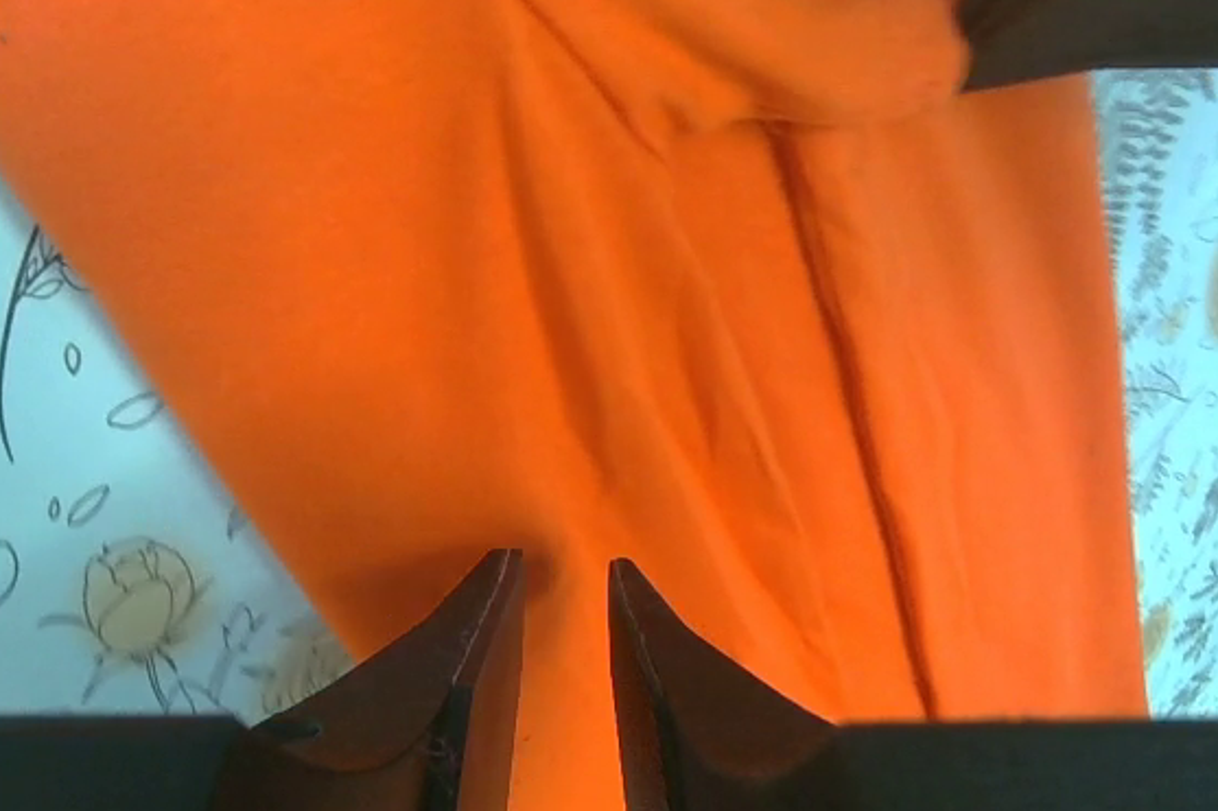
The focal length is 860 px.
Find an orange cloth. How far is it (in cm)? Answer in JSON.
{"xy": [580, 252], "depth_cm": 15.0}
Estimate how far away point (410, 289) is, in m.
0.141
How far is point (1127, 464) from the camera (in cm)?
26.9
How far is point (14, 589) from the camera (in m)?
0.125
